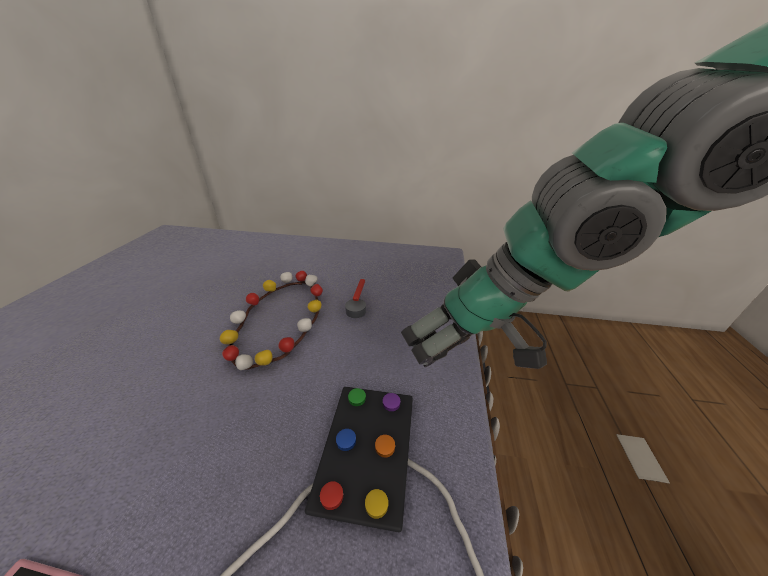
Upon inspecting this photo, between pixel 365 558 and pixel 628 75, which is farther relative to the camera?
pixel 628 75

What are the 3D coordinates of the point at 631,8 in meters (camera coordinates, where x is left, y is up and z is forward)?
(-0.852, 0.963, 1.020)

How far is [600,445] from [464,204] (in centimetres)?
115.5

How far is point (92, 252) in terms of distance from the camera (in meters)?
1.099

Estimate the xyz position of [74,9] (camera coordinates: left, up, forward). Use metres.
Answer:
(1.019, 0.917, 0.975)

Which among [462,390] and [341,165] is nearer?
[462,390]

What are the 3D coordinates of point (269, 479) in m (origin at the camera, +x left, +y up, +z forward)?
(0.141, -0.236, 0.365)

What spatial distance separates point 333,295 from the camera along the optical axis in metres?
0.680

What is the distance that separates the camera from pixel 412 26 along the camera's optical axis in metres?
1.131

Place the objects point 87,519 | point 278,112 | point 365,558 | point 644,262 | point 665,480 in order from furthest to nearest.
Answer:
1. point 644,262
2. point 278,112
3. point 665,480
4. point 87,519
5. point 365,558

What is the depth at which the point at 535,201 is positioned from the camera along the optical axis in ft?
0.893

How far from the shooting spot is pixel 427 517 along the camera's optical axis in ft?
1.099

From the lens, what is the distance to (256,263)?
0.793 metres

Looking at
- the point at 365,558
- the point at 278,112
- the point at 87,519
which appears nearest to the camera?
the point at 365,558

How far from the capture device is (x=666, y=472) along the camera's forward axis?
1052 millimetres

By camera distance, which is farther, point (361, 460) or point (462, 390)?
point (462, 390)

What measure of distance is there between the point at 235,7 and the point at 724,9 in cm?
174.8

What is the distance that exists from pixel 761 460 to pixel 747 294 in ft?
2.897

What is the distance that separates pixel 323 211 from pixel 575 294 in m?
1.481

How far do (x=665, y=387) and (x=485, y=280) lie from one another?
1.652m

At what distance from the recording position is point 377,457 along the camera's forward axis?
376mm

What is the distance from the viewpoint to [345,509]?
1.083 ft

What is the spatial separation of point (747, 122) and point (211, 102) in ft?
5.800
